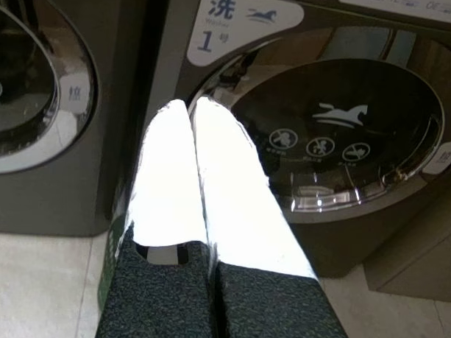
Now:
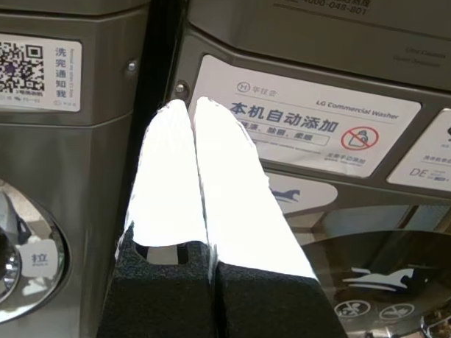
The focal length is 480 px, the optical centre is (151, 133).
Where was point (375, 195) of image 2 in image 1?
[330, 16]
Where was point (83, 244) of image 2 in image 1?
[109, 78]
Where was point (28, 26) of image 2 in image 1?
out of view
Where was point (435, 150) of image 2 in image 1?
out of view
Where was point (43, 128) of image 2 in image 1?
out of view
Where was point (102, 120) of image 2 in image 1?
out of view
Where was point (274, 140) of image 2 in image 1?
out of view
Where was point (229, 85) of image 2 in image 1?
out of view
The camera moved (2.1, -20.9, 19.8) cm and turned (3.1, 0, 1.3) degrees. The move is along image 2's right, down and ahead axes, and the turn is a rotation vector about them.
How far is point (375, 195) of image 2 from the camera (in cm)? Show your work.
Match in image 1: (330, 16)
Lens distortion: small
With the camera's turn undone = (330, 16) rotated by (-3.1, 0, -1.3) degrees = (326, 39)
Shift in y = 39 − 195 = -156 px
Pixels from centre = 39 − 133 = -94 px
Depth = (focal length × move down − pixels from centre × move ahead) / shift = (480 × (-20.9) − (-94) × 19.8) / (-156) = (-10032 − (-1861.2)) / (-156) = -8170.8 / (-156) = 52.4 cm
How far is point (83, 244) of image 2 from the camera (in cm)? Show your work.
Match in image 1: (109, 78)
Lens distortion: small
With the camera's turn undone = (109, 78) rotated by (-3.1, 0, -1.3) degrees = (108, 105)
Shift in y = 105 − 244 = -139 px
Pixels from centre = 105 − 133 = -28 px
Depth = (focal length × move down − pixels from centre × move ahead) / shift = (480 × (-20.9) − (-28) × 19.8) / (-139) = (-10032 − (-554.4)) / (-139) = -9477.6 / (-139) = 68.2 cm
